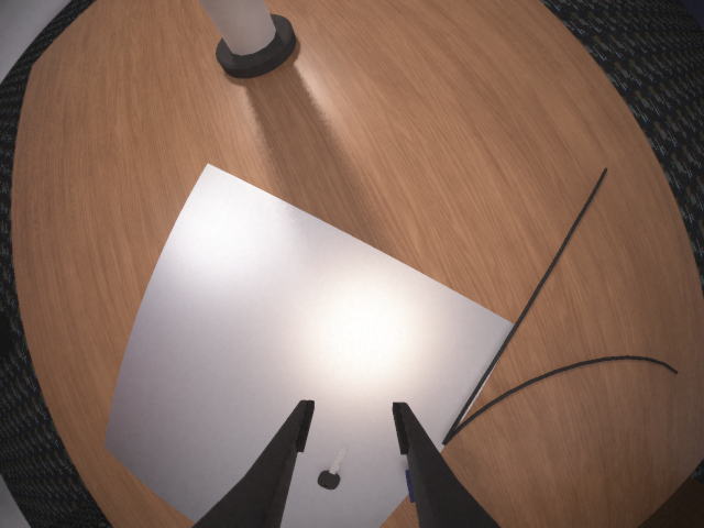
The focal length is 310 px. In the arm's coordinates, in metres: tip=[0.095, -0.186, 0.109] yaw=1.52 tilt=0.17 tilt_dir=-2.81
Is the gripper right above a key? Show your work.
Key: pixel (331, 474)
Where the gripper would land: (365, 345)
Error right in the image ≈ -0.027 m
Error up in the image ≈ -0.125 m
Image right, in the arm's axes = (cos(yaw), sin(yaw)) = (cos(1.52), sin(1.52)) = (0.051, 0.999)
Image up, in the arm's axes = (-sin(yaw), cos(yaw)) = (-0.999, 0.051)
Move = error right × image right + error up × image up = -0.027 × (0.051, 0.999) + (-0.125) × (-0.999, 0.051) = (0.123, -0.033) m
Goal = tip + move = (0.095, -0.186) + (0.123, -0.033) = (0.218, -0.219) m
Distance to move = √(0.123² + (-0.033)²) = 0.127 m
Lined up (within 0.02 m)? 0.127 ≥ 0.02, so no
